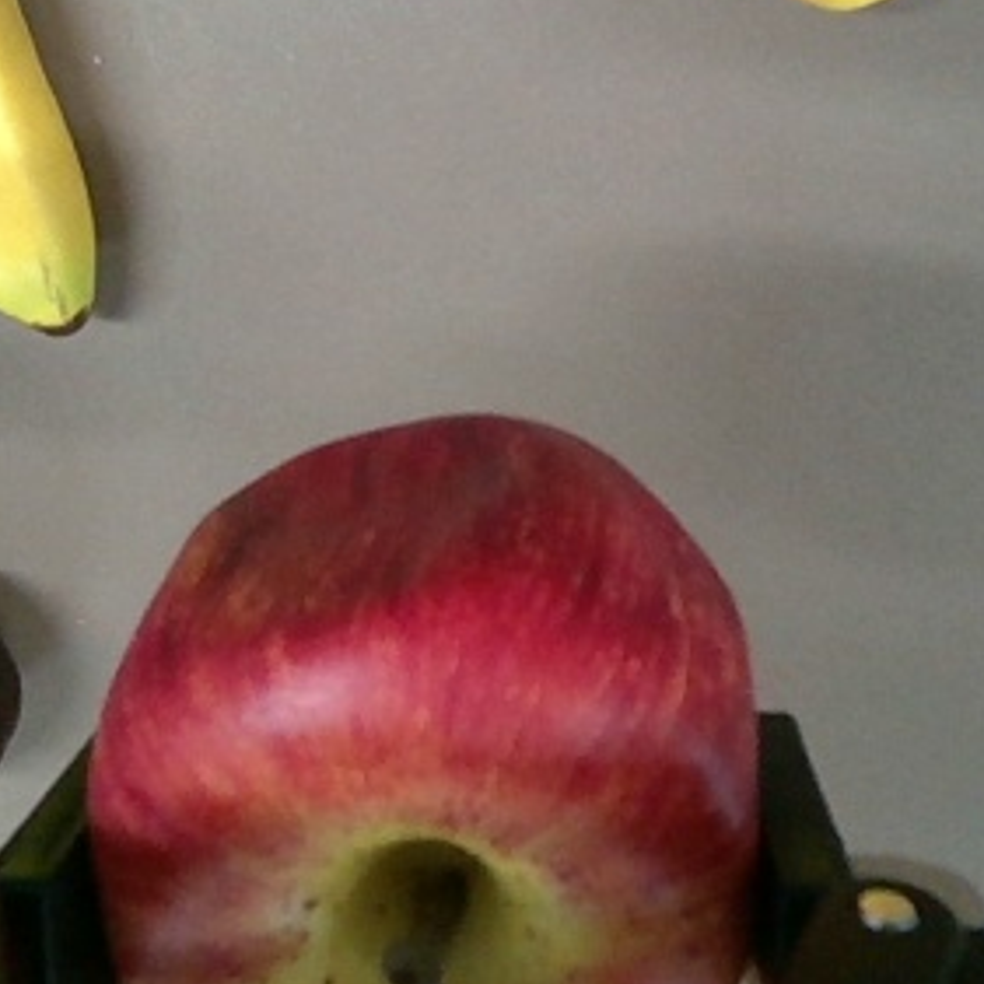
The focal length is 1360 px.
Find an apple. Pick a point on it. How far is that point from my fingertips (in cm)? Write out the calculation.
Where the fingertips would meet: at (447, 815), depth ≈ 16.4 cm
Apple: at (425, 768), depth ≈ 11.5 cm
Forward = object depth - fingertip depth = 11.5 - 16.4 = -4.9 cm
Right of the fingertips ≈ 0.1 cm
Down from the fingertips ≈ -2.3 cm
Distance = sqrt(forward^2 + right^2 + down^2) = sqrt((-4.9)^2 + 0.1^2 + (-2.3)^2) = 5.4 cm
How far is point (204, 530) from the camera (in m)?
0.14
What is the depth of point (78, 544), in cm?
33.5
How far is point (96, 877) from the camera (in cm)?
12.9
